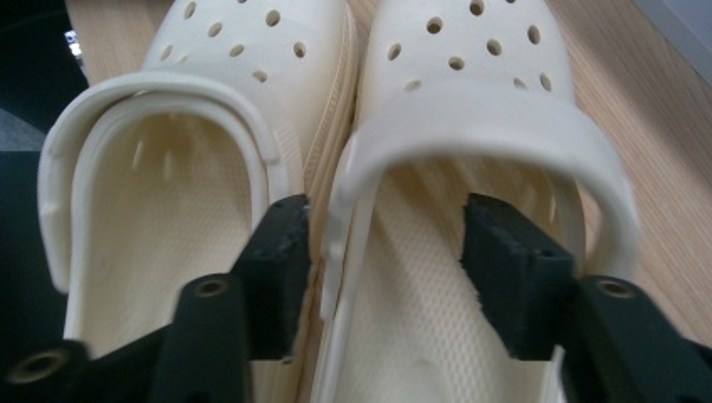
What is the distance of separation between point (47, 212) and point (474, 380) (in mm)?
164

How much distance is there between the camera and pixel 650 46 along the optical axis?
21.5 centimetres

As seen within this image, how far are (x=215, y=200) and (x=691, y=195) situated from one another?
0.245 metres

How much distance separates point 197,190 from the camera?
184 millimetres

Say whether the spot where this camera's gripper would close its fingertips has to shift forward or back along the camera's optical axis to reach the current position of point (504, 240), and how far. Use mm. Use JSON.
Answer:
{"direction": "back", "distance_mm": 33}

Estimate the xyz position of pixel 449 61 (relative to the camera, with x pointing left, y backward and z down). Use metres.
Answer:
(-0.037, -0.143, -0.055)

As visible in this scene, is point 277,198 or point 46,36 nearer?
point 277,198

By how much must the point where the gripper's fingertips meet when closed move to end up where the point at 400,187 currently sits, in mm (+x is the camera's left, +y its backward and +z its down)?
(-12, -56, -13)

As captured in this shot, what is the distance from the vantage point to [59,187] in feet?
0.406

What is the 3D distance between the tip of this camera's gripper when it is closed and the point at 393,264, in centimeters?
5.8

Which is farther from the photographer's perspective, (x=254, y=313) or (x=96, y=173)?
(x=96, y=173)

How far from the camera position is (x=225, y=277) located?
0.225 ft

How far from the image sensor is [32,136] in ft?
1.299

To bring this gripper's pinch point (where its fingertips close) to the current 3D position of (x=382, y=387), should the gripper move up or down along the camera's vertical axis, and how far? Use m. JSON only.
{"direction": "down", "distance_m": 0.077}

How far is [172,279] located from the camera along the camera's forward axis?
6.85 inches

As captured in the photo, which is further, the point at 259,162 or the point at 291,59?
the point at 291,59

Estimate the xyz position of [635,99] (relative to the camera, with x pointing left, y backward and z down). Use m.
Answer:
(-0.159, -0.206, -0.058)

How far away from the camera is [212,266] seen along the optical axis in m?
0.178

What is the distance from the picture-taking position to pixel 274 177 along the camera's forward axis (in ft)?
0.358

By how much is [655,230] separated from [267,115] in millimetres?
199

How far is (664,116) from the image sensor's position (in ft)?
0.662

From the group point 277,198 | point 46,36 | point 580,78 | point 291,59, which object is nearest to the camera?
point 277,198

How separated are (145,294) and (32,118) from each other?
0.337 m

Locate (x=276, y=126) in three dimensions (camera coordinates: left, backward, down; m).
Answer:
(0.024, -0.110, -0.022)

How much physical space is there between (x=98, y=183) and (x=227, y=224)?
0.062m

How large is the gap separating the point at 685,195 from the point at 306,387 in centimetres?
21.7

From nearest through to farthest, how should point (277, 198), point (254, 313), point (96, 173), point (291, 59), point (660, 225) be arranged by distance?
point (254, 313) → point (277, 198) → point (96, 173) → point (291, 59) → point (660, 225)
